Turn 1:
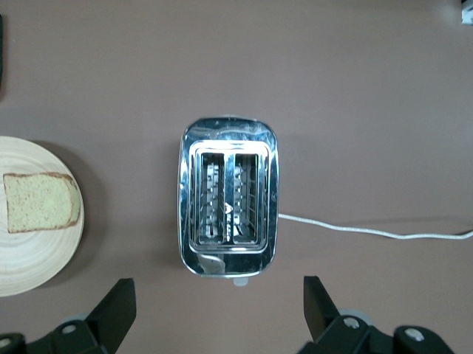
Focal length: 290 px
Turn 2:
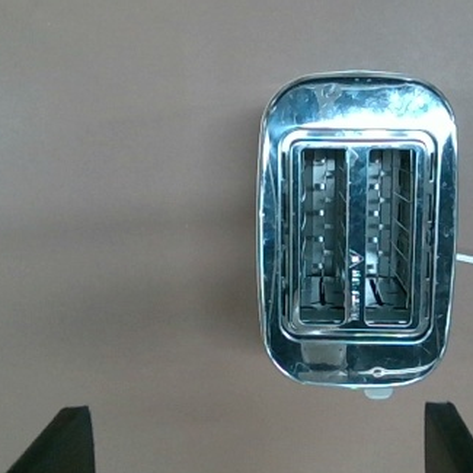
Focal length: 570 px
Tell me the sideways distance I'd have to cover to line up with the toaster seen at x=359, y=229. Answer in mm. right by 62
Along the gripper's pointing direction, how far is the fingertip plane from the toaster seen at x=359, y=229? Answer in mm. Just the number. 277
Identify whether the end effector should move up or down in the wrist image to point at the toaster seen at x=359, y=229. up
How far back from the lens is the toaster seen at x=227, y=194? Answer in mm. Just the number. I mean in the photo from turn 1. 436
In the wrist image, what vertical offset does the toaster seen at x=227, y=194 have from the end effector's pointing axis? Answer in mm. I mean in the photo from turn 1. up by 2
